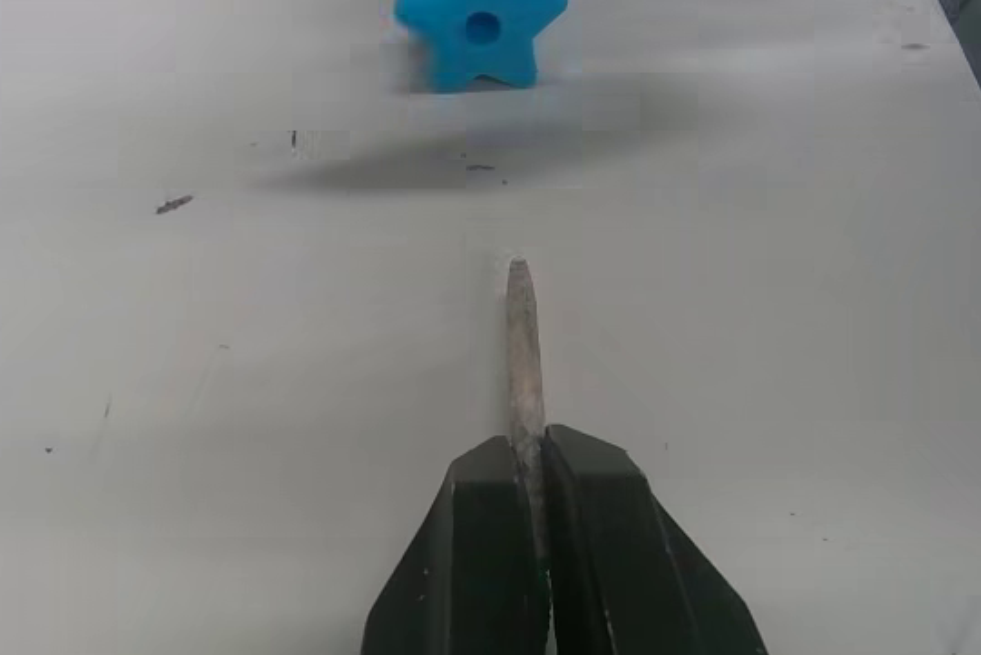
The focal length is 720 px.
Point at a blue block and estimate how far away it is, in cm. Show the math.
Pixel: (479, 9)
Opposite edges: (403, 24), (548, 24)
Apparent span = 548 - 403 = 145 px
True span: about 2.9 cm
Depth = focal length * true span / apparent span = 720 * 2.9 / 145 = 14.4 cm
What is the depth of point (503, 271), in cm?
12.7
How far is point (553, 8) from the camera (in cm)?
13.5
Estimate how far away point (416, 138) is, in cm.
14.9
